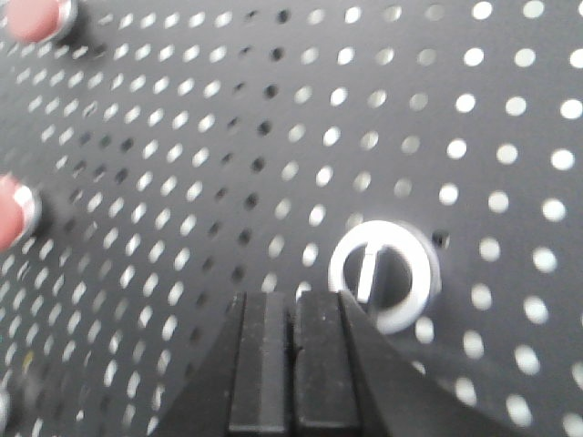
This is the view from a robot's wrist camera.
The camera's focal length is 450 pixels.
Need depth of the surface at (475, 178) from the camera.
16.0 centimetres

Farther one, the surface at (97, 413) or the surface at (572, 143)?
the surface at (97, 413)

For the log: distance between the surface at (475, 178) and the surface at (214, 213)?
11.1 centimetres

The surface at (476, 69): more than 7.6 centimetres from the lens or not? True or false?
true

What's the depth to the surface at (155, 116)?
22.5 centimetres

What depth does the camera see the surface at (214, 213) at?
20.6 centimetres

I want to know how far the surface at (164, 299) is from the camera.
21.6 centimetres

